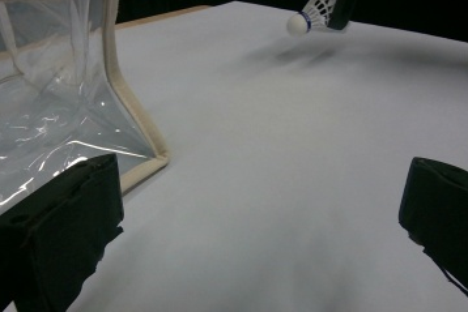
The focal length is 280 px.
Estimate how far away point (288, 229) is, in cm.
16.4
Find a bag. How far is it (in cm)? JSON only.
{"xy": [50, 111], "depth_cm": 25.3}
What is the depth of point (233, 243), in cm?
15.4
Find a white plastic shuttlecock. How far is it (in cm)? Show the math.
Pixel: (311, 20)
Opposite edges: (290, 17), (330, 17)
Apparent size = 330 - 290 = 40 px
Physical size ~ 5.0 cm
Depth = focal length * physical size / apparent size = 280 * 5.0 / 40 = 35.0 cm
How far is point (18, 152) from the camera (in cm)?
21.0
